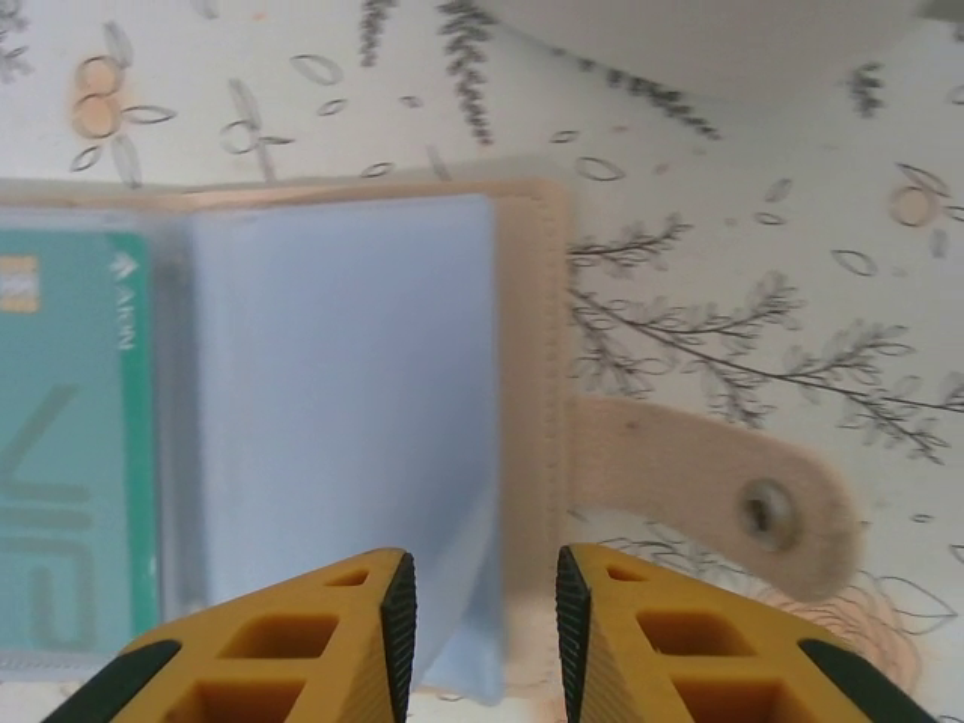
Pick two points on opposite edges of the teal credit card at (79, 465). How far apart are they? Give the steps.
Real span ≈ 8.8 cm
Endpoints: (79, 231), (79, 651)
Span in the image = 651 - 231 = 420 px
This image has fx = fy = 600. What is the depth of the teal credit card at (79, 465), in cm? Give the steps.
Depth = focal length * real span / span in the image = 600 * 8.8 / 420 = 12.6 cm
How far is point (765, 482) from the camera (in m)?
0.110
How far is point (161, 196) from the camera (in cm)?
12.4
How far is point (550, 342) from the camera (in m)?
0.118
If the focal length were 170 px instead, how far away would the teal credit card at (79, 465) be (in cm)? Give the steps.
Depth = focal length * real span / span in the image = 170 * 8.8 / 420 = 3.6 cm
